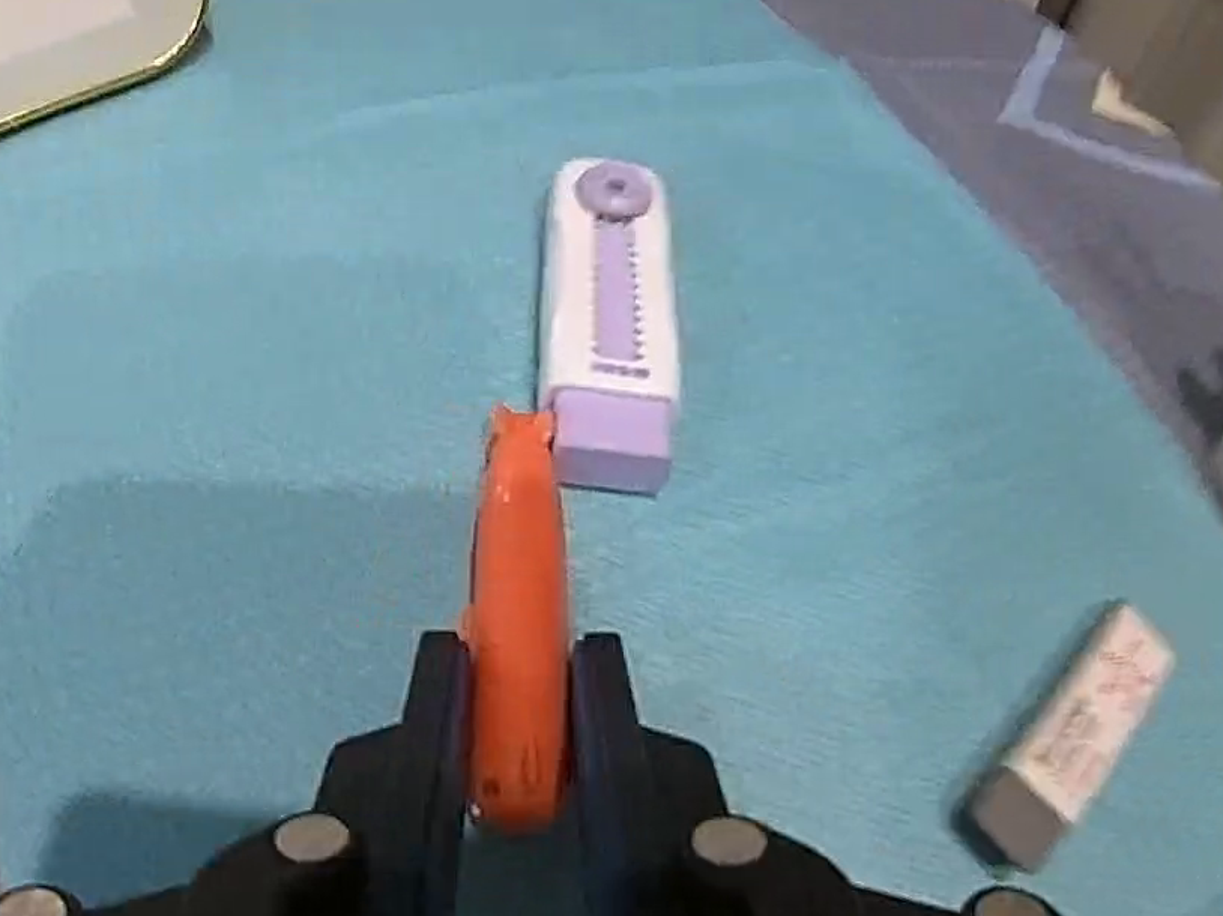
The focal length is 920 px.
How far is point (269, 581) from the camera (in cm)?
13.7
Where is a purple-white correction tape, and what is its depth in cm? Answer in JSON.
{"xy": [606, 376], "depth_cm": 15.2}
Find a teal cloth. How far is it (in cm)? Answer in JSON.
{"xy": [247, 293], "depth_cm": 17.2}
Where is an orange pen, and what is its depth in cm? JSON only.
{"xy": [514, 626], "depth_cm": 12.2}
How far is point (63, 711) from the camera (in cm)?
11.8
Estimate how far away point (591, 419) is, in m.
0.148
